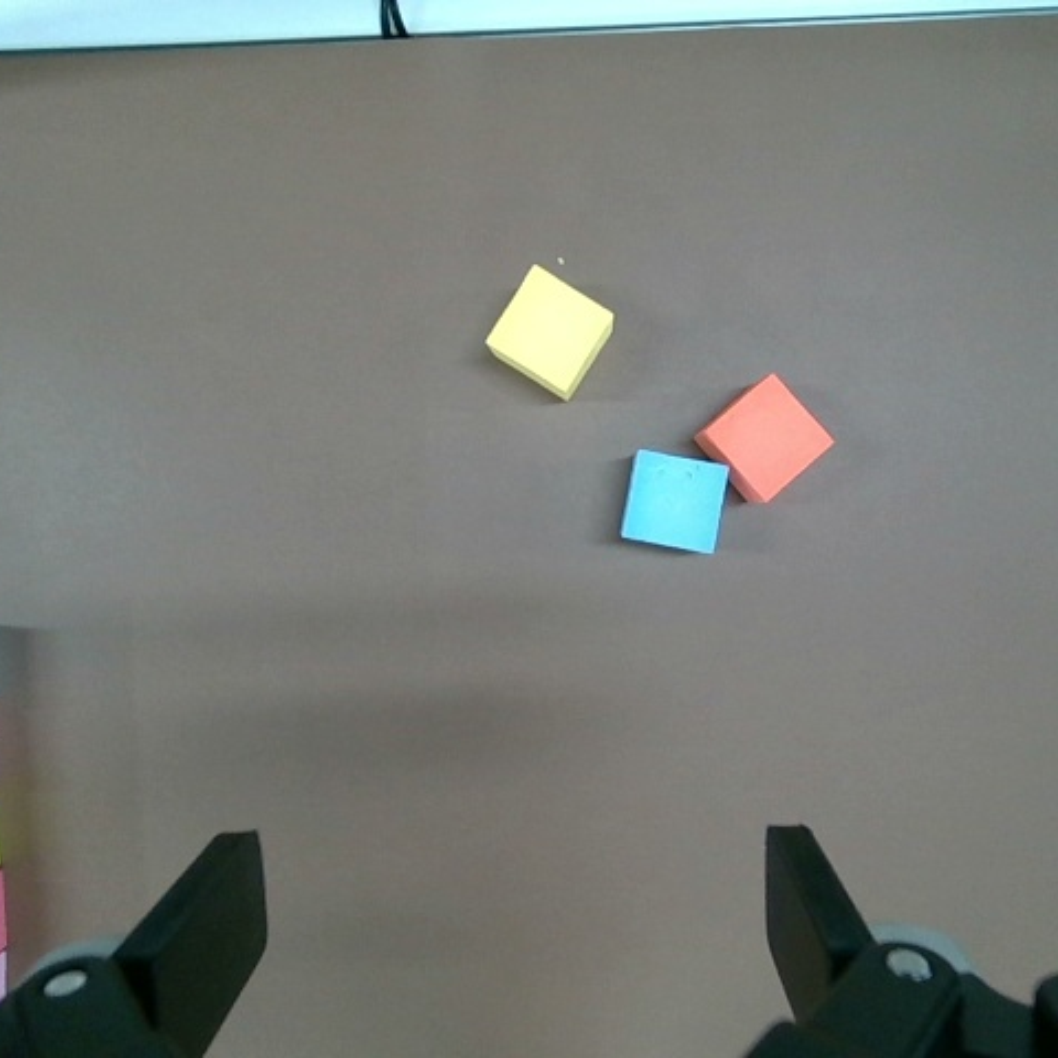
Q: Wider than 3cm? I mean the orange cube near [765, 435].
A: yes
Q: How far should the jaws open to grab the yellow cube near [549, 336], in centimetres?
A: 6cm
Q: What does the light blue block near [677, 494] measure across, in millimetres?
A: 60mm
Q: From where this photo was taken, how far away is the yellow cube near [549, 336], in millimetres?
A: 552mm
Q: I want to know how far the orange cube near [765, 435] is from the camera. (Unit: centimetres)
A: 55cm
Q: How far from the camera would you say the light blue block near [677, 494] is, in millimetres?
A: 558mm
